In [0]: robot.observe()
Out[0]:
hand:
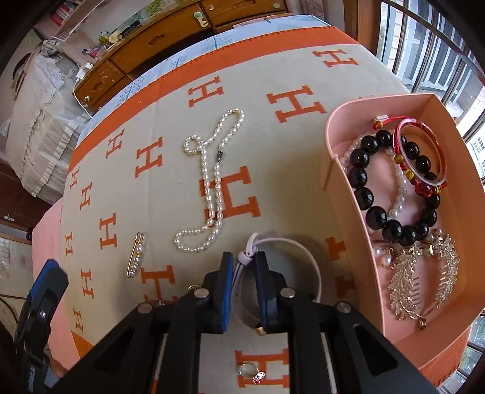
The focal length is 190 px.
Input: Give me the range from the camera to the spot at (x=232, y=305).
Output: The spot at (x=232, y=305) sits about 0.123 m away.
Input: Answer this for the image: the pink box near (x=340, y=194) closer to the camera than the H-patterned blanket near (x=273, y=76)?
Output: Yes
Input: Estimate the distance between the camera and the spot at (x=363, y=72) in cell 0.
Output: Roughly 0.138 m.
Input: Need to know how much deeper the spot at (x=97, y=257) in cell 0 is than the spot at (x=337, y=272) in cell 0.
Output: The spot at (x=97, y=257) in cell 0 is farther by 0.080 m.
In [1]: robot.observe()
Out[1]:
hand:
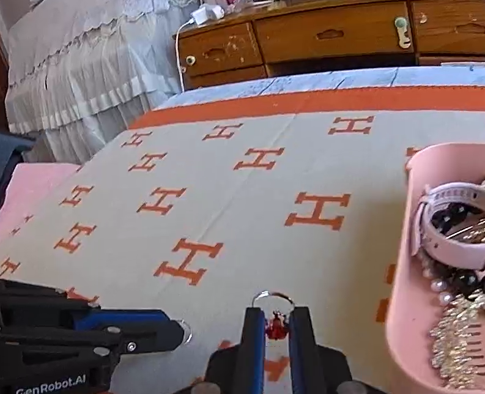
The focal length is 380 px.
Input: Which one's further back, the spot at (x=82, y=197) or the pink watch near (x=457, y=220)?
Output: The spot at (x=82, y=197), I'd say.
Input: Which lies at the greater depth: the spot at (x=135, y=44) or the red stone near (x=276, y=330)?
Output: The spot at (x=135, y=44) is farther.
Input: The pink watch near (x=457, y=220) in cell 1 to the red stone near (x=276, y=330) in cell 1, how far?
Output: I get 0.163 m.
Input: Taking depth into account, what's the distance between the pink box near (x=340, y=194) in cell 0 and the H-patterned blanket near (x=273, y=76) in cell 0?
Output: Roughly 0.163 m in a straight line.
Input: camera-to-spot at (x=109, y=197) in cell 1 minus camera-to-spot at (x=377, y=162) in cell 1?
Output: 0.119 m more distance.
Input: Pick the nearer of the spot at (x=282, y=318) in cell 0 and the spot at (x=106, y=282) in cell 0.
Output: I'd say the spot at (x=282, y=318) in cell 0.
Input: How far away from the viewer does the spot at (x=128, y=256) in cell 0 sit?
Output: It's roughly 0.172 m from the lens.
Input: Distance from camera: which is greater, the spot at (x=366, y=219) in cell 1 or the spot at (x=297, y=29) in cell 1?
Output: The more distant is the spot at (x=297, y=29) in cell 1.
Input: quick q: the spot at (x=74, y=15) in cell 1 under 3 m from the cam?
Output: Yes
